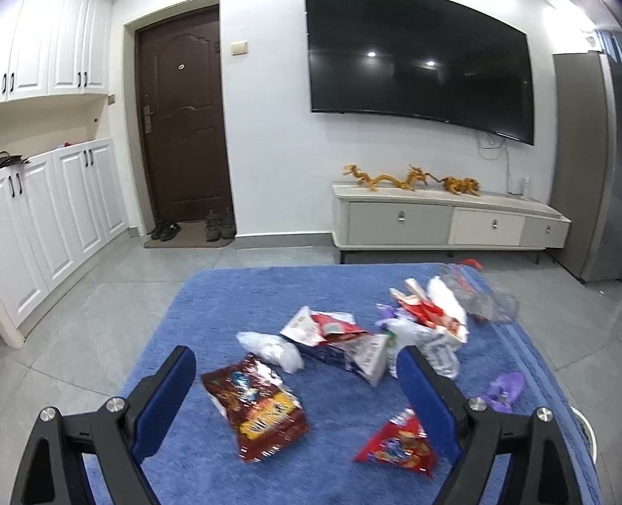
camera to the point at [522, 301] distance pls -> The camera is 1.096 meters from the point at [522, 301].
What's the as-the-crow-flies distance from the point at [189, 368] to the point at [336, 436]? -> Just about 0.192 meters.
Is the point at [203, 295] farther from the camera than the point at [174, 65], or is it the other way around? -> The more distant is the point at [174, 65].
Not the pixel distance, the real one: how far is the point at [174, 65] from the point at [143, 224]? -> That's roughly 1.370 meters.
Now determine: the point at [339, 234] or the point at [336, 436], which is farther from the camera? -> The point at [339, 234] is more distant.
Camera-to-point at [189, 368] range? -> Looks like 0.092 meters.
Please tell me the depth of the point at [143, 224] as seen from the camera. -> It's roughly 1.953 meters from the lens.
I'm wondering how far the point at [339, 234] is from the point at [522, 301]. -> The distance is about 1.069 meters.
